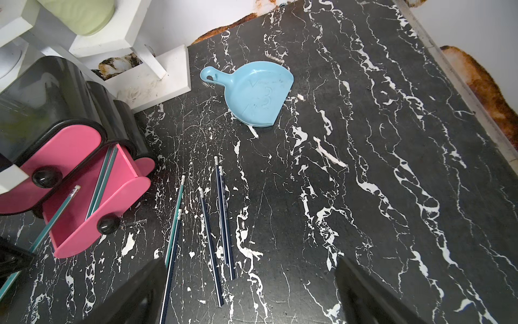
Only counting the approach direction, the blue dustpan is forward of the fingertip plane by fourteen inches.
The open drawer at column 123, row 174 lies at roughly thirteen inches from the camera.
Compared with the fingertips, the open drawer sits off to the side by nine inches left.
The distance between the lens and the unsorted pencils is thirteen inches.
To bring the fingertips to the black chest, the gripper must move thirteen inches left, two inches up and nine inches forward.
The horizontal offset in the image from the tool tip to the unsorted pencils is two inches left.
